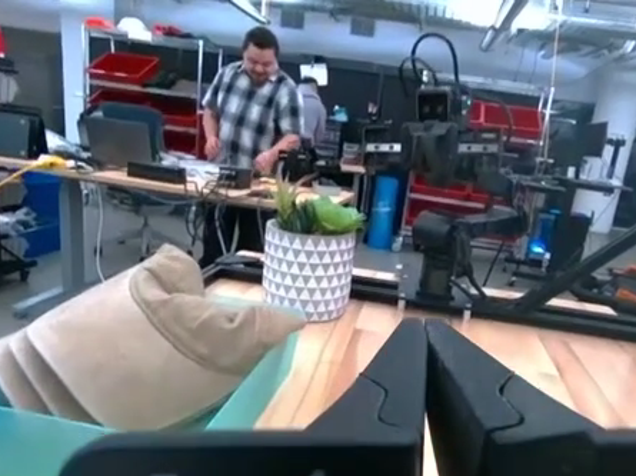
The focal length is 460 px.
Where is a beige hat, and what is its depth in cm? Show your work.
Pixel: (136, 356)
Opposite edges: (110, 280), (189, 421)
Size in the image = sqrt((189 - 110)^2 + (421 - 280)^2) = 162 px
Real size ≈ 13.2 cm
Depth = focal length * real size / size in the image = 460 * 13.2 / 162 = 37.5 cm
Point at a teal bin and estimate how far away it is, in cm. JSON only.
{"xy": [15, 443], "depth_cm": 30.0}
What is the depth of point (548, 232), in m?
3.935
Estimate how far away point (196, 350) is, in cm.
37.7
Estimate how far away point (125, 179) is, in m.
2.069
